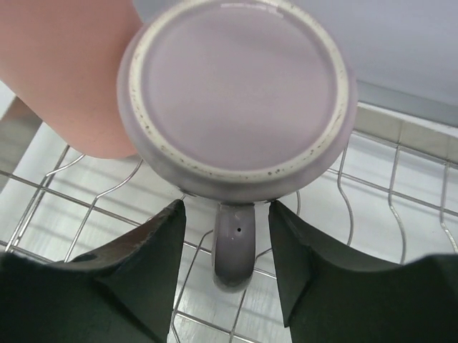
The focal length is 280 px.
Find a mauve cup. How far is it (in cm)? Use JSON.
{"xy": [237, 89], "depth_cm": 10.6}
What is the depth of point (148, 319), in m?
0.081
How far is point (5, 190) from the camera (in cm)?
22.9
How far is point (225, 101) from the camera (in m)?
0.104
